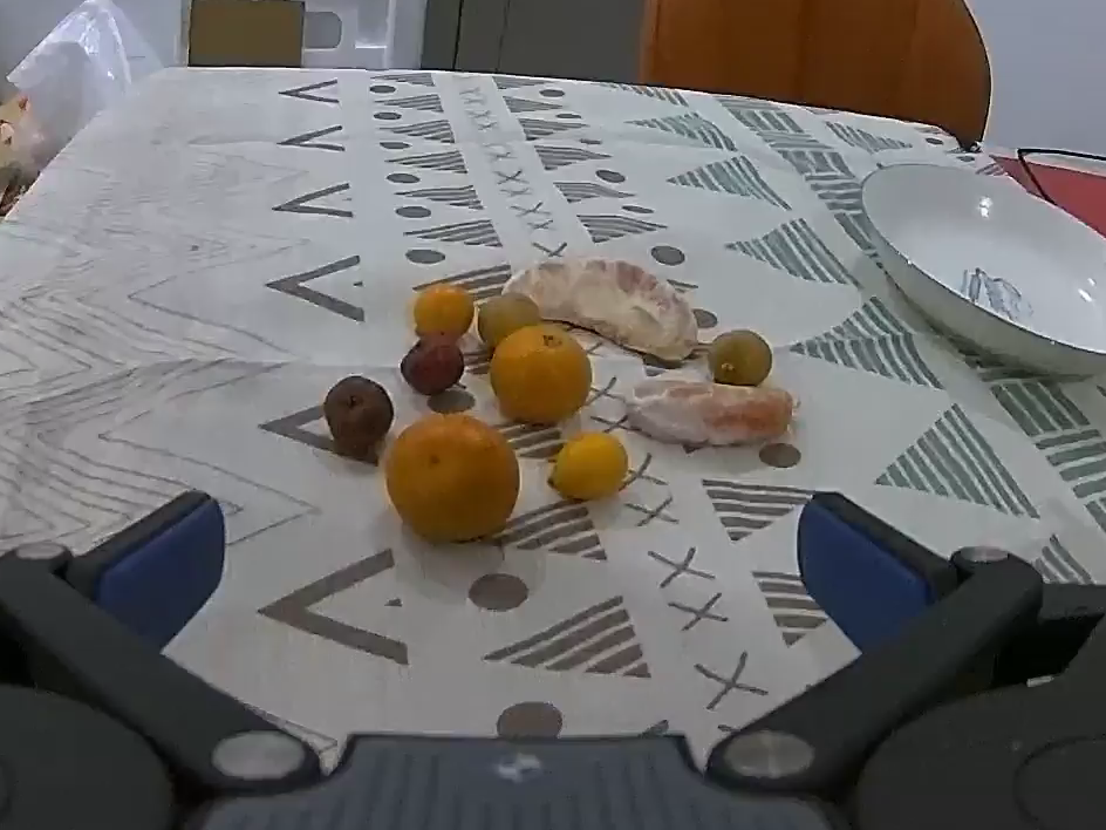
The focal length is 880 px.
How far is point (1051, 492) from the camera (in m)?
0.330
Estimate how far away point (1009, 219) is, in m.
0.515
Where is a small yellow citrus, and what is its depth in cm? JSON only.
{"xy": [593, 464], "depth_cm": 30.0}
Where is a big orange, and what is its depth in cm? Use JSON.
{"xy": [450, 470], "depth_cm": 26.9}
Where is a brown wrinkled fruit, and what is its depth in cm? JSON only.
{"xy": [359, 412], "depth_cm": 30.5}
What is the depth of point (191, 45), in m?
1.688
